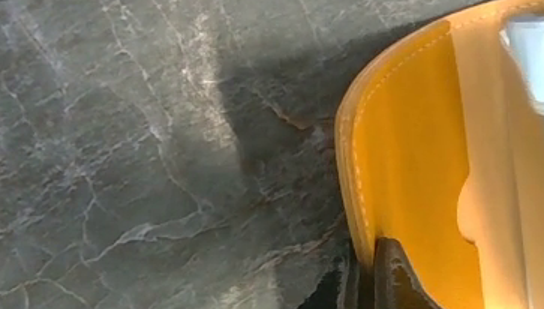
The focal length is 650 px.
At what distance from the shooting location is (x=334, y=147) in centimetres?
15.0

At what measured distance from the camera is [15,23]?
0.119 metres

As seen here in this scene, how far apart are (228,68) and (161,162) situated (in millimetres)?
23

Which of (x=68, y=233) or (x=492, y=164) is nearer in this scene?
(x=68, y=233)

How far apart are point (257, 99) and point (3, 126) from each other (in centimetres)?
4.7

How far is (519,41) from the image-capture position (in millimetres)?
148

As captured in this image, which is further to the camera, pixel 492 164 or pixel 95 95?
pixel 492 164

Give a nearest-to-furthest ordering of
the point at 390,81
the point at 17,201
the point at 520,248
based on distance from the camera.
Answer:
1. the point at 17,201
2. the point at 390,81
3. the point at 520,248

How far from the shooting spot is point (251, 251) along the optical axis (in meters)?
0.148

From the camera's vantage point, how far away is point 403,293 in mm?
105

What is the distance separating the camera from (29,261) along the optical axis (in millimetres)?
129

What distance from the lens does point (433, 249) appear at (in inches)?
6.39

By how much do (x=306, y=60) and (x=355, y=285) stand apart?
0.173ft

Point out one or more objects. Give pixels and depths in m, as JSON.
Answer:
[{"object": "card holder", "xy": [412, 143], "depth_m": 0.152}]

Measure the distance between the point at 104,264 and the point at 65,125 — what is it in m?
0.029

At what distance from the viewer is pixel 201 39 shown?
13.2 centimetres

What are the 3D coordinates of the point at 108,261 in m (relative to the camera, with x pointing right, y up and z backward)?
(-0.032, -0.022, -0.136)

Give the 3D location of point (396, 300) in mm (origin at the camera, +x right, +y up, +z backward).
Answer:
(20, -23, -101)
